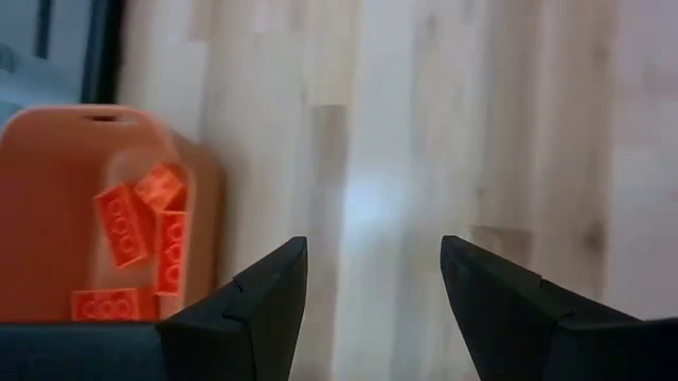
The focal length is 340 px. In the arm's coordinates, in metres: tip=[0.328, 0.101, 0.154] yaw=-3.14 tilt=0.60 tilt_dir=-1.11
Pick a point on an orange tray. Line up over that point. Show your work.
Orange tray: pixel (43, 212)
Spot straight below the gripper: (416, 254)
Error right in the image ≈ -0.281 m
Error up in the image ≈ 0.033 m
Image right, in the arm's axes = (cos(yaw), sin(yaw)) = (cos(-3.14), sin(-3.14)) = (-1.000, -0.002)
Image up, in the arm's axes = (-sin(yaw), cos(yaw)) = (0.002, -1.000)
Move = error right · image right + error up · image up = -0.281 · (-1.000, -0.002) + 0.033 · (0.002, -1.000) = (0.281, -0.032) m
Goal = tip + move = (0.328, 0.101) + (0.281, -0.032) = (0.609, 0.069) m
Distance to move = √(0.281² + (-0.032)²) = 0.283 m
Lined up before moving (within 0.02 m)? 0.283 ≥ 0.02, so no
